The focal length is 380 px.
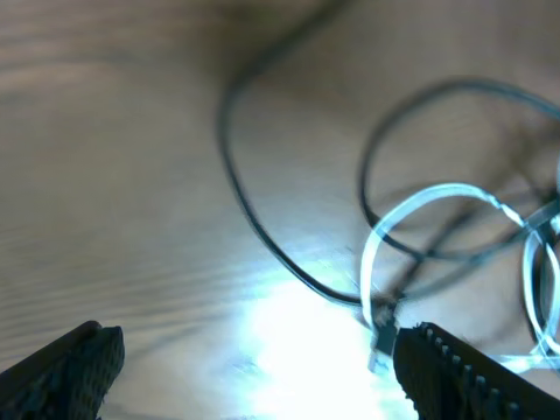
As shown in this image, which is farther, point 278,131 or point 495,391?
point 278,131

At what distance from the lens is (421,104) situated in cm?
23.7

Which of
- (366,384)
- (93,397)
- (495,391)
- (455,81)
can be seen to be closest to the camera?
(495,391)

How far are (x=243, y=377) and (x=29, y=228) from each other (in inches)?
7.05

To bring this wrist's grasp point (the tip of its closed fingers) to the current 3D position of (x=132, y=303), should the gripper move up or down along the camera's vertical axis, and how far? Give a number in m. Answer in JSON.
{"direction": "down", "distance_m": 0.031}

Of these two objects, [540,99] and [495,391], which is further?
[540,99]

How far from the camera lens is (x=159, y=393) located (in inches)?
10.37

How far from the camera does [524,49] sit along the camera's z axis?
232 mm

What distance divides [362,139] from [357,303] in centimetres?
10.7

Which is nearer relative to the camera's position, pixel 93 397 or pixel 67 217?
pixel 93 397

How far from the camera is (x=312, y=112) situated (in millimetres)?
238

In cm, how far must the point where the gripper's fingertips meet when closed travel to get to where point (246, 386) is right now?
19.0

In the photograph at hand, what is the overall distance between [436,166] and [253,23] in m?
0.144

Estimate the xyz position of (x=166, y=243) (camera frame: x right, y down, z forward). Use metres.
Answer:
(-0.076, 0.022, 0.249)

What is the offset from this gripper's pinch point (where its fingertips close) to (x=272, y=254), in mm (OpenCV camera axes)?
(1, -4, 155)

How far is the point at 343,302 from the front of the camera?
0.253 meters

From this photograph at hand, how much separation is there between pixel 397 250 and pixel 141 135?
181 millimetres

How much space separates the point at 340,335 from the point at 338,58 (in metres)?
0.178

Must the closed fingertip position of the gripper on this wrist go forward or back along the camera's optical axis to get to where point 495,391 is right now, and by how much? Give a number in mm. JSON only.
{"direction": "back", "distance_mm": 28}

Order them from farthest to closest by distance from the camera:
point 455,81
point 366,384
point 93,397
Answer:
point 366,384 → point 455,81 → point 93,397

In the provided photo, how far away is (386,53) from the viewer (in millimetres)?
233

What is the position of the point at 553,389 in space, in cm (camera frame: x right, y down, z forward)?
(18.2, 11.9, 25.9)

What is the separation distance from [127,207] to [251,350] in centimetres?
12.8

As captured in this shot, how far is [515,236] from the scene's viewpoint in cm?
24.6

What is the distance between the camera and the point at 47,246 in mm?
251

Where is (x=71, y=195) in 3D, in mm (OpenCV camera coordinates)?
(-140, -10, 246)

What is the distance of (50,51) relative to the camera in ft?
0.769
